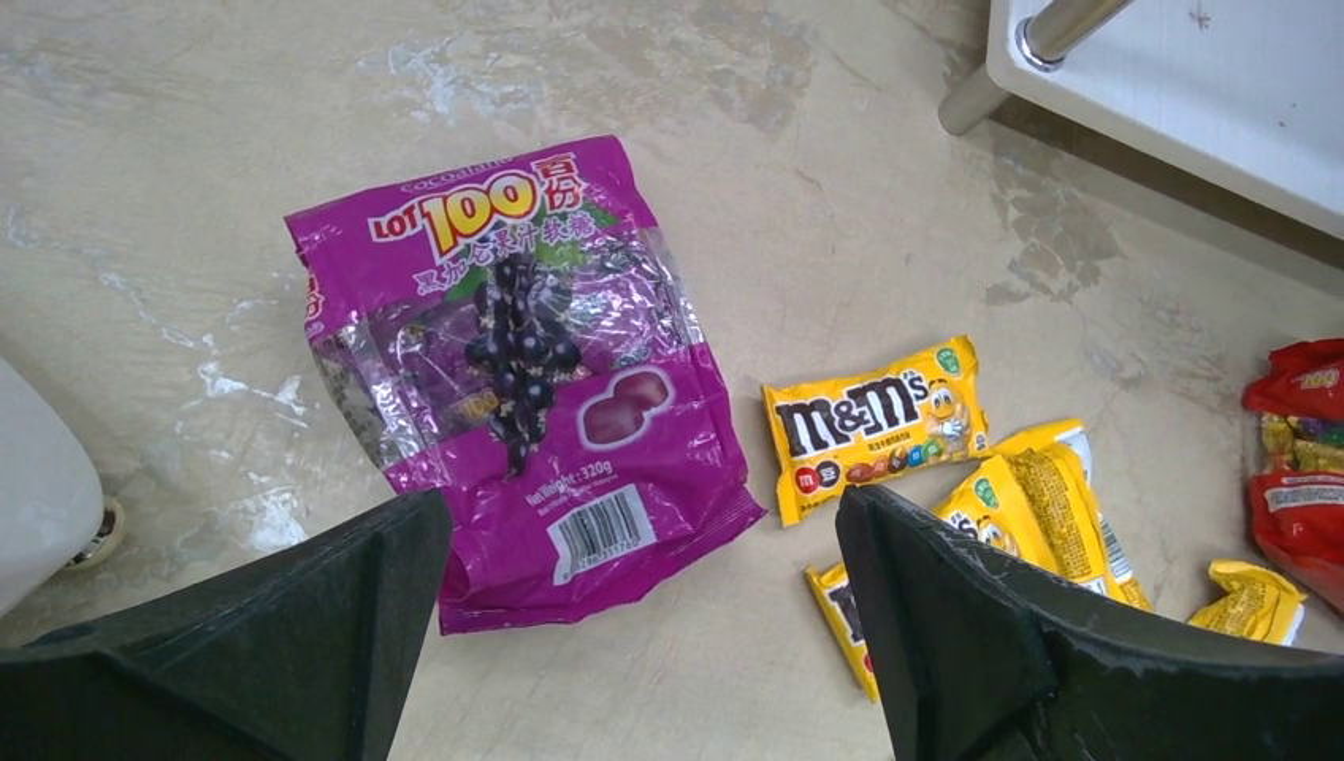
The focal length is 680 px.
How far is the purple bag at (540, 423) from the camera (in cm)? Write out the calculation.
True size ≈ 16.9 cm
Edge pixels: (437, 175), (617, 605)
Size in pixels = sqrt((617 - 437)^2 + (605 - 175)^2) = 466 px
Distance = focal length * true size / size in pixels = 680 * 16.9 / 466 = 24.7 cm
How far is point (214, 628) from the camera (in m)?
0.07
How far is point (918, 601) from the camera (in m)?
0.11
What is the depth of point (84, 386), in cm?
24.9
